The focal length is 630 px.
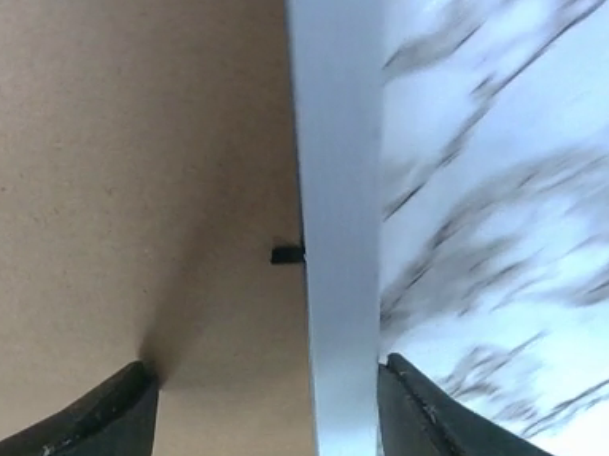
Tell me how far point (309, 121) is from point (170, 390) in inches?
2.94

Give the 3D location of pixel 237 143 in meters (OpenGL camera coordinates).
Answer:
(-0.013, 0.016, -0.123)

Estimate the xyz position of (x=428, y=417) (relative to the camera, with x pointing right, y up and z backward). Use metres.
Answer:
(0.020, -0.031, -0.101)

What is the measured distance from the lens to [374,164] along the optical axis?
5.03 inches

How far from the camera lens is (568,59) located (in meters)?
0.12

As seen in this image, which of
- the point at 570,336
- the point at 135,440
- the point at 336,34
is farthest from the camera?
the point at 570,336

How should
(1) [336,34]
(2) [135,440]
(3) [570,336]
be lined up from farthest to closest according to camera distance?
(3) [570,336]
(2) [135,440]
(1) [336,34]

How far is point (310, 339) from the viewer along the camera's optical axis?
0.15m

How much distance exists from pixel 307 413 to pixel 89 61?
3.80 inches

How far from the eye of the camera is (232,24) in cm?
11.1

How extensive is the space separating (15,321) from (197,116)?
6.5 centimetres

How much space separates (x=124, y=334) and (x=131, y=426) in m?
0.02

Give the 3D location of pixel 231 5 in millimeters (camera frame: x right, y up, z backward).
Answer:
(-13, 38, -109)

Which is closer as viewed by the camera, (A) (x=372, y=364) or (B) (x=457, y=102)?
(B) (x=457, y=102)

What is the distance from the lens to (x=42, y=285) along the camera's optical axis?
0.441ft

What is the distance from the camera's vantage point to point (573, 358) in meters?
0.16

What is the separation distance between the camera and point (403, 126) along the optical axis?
0.12 m

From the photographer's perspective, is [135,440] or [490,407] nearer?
[135,440]

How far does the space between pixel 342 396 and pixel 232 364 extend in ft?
0.10

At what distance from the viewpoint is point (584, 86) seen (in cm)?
12.2

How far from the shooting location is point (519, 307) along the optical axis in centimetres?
15.0

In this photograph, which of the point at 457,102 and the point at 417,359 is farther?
the point at 417,359
